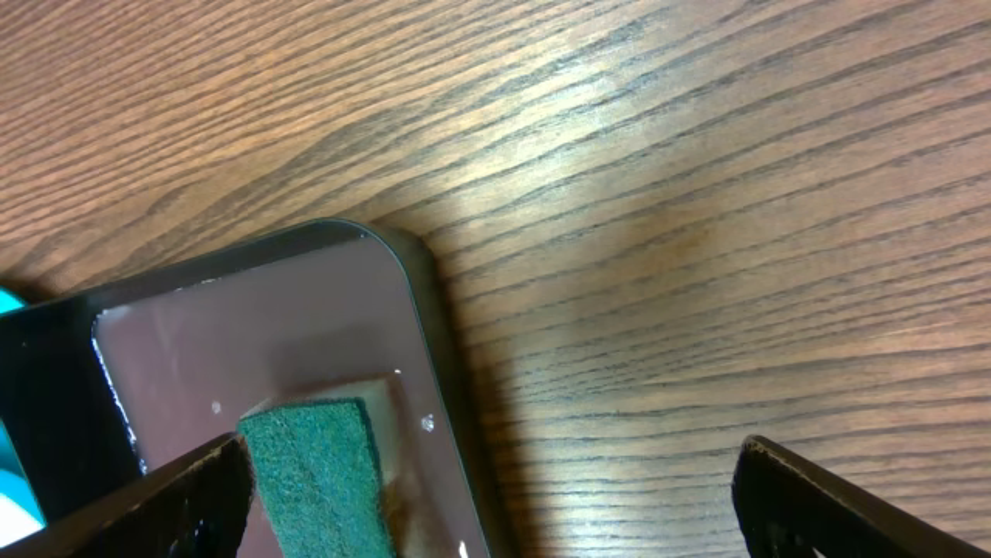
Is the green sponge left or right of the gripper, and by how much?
It's 6.7cm left.
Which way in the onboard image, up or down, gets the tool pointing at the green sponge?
Shift down, then it points at the green sponge.
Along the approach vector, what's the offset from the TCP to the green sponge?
5.6cm ahead.
